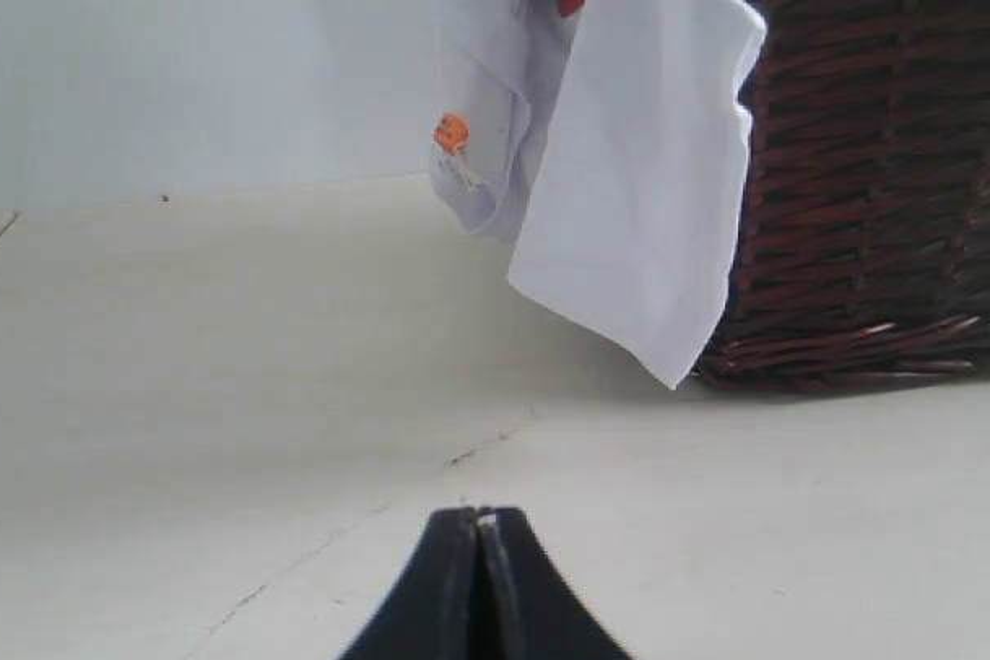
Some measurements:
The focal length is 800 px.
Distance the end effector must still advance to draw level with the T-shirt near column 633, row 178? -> 0.214 metres
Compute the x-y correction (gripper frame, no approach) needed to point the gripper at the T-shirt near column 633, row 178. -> right by 0.063 metres, up by 0.027 metres
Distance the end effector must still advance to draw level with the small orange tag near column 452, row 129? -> 0.314 metres
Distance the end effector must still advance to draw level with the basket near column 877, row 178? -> 0.233 metres
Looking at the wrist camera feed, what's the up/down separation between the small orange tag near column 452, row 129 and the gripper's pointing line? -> up by 0.037 metres
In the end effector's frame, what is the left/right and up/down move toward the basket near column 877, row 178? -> right by 0.166 metres, up by 0.023 metres
